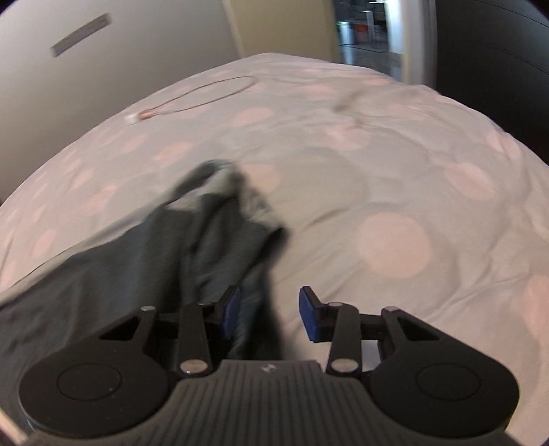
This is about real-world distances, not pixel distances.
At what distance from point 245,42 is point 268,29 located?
0.188 metres

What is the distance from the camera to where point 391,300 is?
177 mm

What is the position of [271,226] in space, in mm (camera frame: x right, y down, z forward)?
(1, -4, 218)

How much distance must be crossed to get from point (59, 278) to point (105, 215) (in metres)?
0.120

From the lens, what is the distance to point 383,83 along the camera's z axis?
446mm

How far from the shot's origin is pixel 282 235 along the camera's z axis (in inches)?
9.37

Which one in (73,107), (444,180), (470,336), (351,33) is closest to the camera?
(470,336)

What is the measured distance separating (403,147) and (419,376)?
0.319 meters

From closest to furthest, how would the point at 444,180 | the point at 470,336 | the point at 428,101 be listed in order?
the point at 470,336, the point at 444,180, the point at 428,101

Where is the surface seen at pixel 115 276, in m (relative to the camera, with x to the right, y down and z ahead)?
(-0.165, 0.049, 0.237)

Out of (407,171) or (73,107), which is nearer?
(407,171)

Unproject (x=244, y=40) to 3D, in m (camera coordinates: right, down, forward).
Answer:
(-0.165, -1.254, 1.349)

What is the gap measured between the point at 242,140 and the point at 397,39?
9.087 ft

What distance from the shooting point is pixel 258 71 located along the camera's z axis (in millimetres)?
661

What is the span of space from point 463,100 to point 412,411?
161.3 cm

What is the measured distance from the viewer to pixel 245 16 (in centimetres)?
122.8

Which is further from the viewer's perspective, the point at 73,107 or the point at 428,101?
the point at 73,107

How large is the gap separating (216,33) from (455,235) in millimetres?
1759

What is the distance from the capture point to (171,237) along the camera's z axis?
0.770ft

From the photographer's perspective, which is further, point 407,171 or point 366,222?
point 407,171

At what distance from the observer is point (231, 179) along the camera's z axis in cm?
23.8

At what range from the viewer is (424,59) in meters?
1.014

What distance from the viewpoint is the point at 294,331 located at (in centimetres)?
17.6
